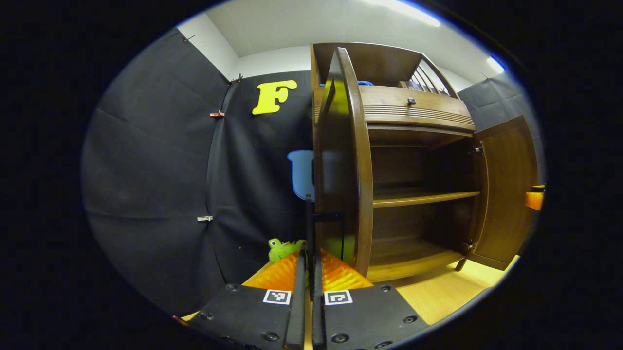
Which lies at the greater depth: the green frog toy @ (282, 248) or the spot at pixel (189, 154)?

The spot at pixel (189, 154)

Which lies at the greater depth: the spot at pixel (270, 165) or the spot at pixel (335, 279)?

The spot at pixel (270, 165)

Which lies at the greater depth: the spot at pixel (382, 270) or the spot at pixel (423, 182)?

The spot at pixel (423, 182)

